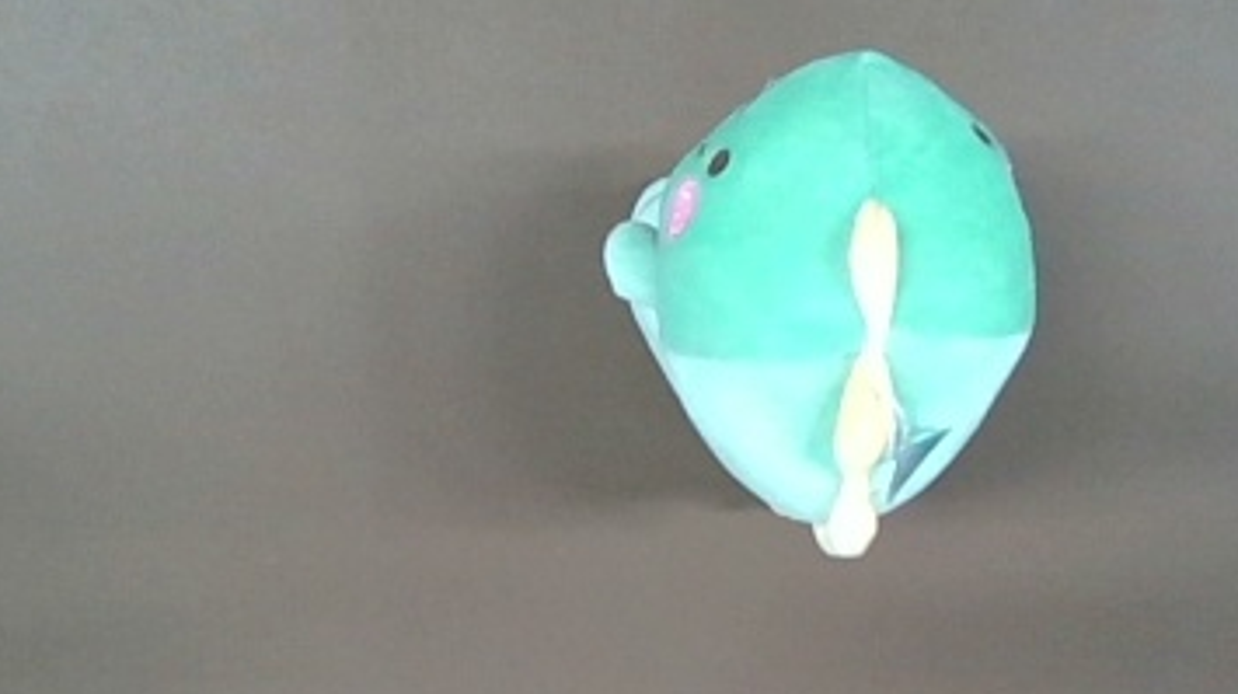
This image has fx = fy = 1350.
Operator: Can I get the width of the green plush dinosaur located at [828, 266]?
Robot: 10.9cm.
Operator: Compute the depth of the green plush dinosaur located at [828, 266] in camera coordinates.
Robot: 33.4cm.
